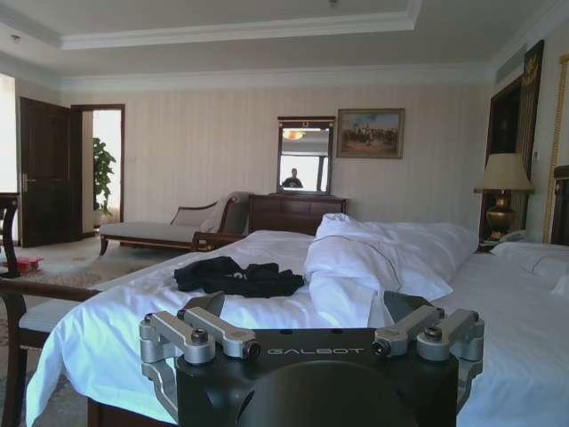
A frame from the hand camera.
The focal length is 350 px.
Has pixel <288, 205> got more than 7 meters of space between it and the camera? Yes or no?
no
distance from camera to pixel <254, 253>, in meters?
roughly 1.746 meters
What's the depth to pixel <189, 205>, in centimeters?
roughly 487.6 centimeters
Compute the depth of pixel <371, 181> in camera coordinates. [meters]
roughly 4.313 meters
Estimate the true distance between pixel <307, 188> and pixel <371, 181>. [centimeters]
roughly 79.8 centimeters
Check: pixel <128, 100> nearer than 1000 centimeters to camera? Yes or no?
yes
